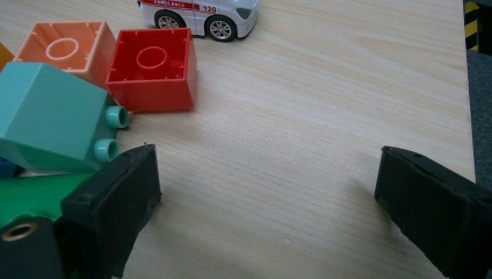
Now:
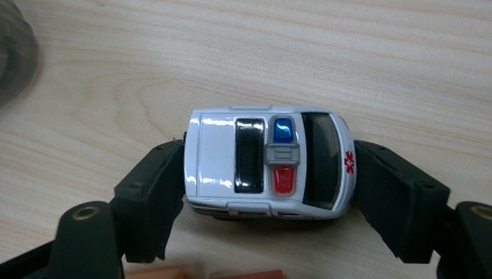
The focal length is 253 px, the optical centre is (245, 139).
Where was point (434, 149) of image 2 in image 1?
[321, 20]
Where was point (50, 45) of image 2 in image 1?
out of view
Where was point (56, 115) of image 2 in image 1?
out of view
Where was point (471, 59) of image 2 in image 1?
out of view
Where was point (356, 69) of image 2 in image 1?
out of view
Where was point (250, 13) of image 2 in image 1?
out of view
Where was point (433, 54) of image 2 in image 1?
out of view
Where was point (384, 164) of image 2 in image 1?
on the gripper
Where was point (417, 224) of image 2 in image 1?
on the gripper
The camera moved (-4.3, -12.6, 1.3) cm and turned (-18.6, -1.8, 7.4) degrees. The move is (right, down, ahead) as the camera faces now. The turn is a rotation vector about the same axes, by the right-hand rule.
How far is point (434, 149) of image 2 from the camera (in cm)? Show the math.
In image 1: (321, 20)
Lens distortion: small
Corrected for the turn = (321, 20) rotated by (18.6, 1.8, -7.4) degrees = (324, -119)
Shift in y = -119 - 149 = -268 px
Pixels from centre = -119 - 139 = -258 px
Depth = (focal length × move down - pixels from centre × move ahead) / shift = (253 × (-12.6) - (-258) × 1.3) / (-268) = (-3187.8 - (-335.4)) / (-268) = -2852.4 / (-268) = 10.6 cm
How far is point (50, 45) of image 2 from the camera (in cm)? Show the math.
In image 1: out of view, so can't triangulate
Depth by eye ≈ 12.7 cm
